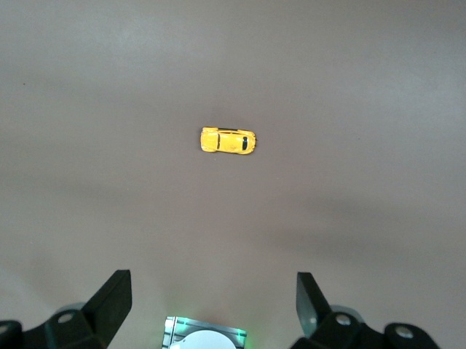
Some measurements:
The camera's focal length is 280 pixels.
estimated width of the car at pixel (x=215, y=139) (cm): 4.5
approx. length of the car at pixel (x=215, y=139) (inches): 4.2
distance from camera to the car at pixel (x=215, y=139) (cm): 53.8
